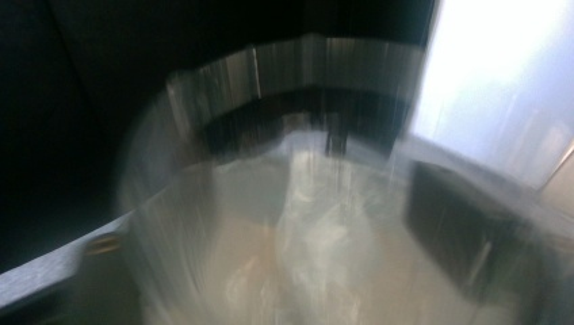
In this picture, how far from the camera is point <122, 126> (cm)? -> 91.4 cm.
